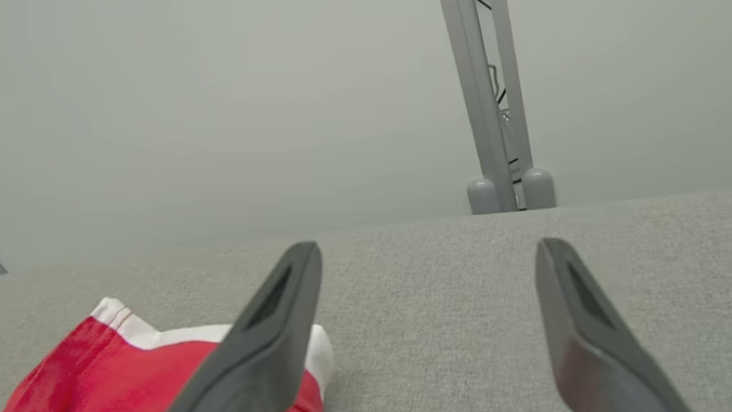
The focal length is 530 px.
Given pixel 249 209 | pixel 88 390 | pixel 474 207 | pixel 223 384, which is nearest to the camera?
pixel 223 384

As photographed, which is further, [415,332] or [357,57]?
[357,57]

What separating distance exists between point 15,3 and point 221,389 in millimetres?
819

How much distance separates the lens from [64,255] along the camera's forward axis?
1012mm

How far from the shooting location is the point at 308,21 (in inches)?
24.64

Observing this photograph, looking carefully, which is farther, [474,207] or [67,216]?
[67,216]

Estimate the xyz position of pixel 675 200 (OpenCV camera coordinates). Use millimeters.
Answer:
(217, -3, 360)

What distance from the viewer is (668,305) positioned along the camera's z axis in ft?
0.93

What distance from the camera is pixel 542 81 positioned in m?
0.60

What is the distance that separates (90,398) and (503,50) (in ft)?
1.66

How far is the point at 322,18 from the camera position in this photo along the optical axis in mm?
620

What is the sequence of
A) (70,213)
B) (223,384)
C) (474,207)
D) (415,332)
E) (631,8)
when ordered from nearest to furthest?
(223,384) → (415,332) → (631,8) → (474,207) → (70,213)

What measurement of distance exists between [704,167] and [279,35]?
1.755 ft

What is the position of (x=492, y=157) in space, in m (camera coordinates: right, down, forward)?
(0.163, -0.061, 0.677)

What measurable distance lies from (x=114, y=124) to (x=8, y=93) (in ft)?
0.54

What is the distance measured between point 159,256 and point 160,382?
0.28 meters

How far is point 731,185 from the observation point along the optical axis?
0.61m

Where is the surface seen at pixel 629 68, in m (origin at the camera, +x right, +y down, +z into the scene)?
(0.293, -0.151, 0.564)

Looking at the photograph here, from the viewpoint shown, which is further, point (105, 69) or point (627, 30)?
point (105, 69)

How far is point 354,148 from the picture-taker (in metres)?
0.71

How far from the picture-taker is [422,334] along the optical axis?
1.054 ft

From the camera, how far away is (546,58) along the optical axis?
0.59 m

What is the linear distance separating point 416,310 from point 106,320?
0.575 feet
